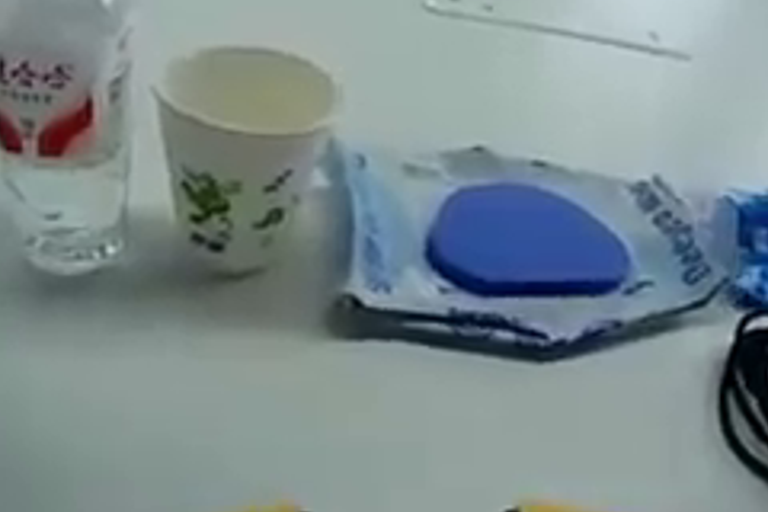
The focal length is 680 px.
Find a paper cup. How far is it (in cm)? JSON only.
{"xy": [257, 152], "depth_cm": 24.4}
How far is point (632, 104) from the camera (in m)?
0.527
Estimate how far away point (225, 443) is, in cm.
22.7
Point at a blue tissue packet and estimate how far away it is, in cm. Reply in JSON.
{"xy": [395, 296], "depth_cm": 28.7}
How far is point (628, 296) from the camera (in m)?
0.330
